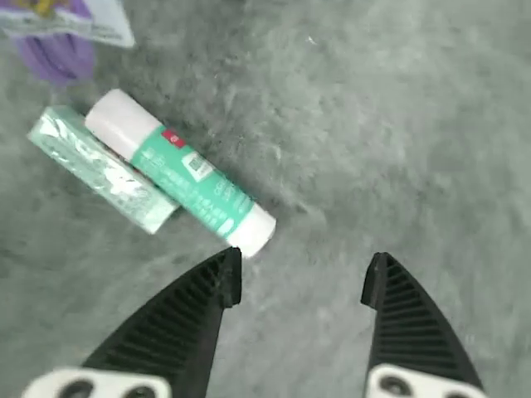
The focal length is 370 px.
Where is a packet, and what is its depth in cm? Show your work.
Position in the image: (104, 177)
Opposite edges: (40, 115), (167, 218)
Size in the image = sqrt((167 - 40)^2 + (218 - 115)^2) = 164 px
Actual size: about 5.9 cm
Distance = focal length * actual size / size in the image = 370 * 5.9 / 164 = 13.3 cm
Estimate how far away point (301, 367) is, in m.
0.181
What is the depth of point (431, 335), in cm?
9.0
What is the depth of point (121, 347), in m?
0.084
